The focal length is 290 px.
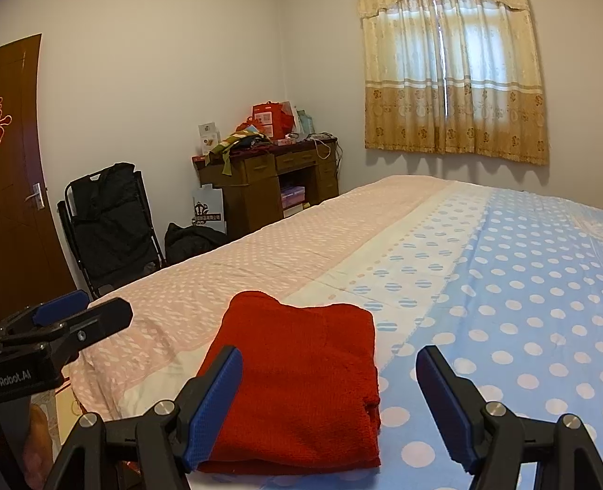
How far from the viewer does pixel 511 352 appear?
294 mm

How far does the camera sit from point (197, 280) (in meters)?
0.56

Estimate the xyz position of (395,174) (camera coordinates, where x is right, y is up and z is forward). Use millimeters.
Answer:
(804, 630, 2371)

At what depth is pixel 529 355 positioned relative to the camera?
278 millimetres

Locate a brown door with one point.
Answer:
(1, 175)

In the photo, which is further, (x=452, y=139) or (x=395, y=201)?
(x=452, y=139)

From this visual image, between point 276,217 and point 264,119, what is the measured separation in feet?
3.15

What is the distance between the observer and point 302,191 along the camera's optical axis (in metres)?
2.37

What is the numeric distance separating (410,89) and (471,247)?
1.91m

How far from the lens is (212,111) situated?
215.3cm

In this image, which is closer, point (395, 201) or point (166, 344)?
point (166, 344)

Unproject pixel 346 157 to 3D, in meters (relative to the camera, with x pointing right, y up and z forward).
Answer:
(0.413, 0.833, 2.618)

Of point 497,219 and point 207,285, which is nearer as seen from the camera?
point 207,285

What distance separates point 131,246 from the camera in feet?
5.41

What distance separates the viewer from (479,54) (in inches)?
59.09

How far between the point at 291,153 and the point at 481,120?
1.48 meters

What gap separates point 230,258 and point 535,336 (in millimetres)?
637

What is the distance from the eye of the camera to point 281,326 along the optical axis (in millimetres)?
296
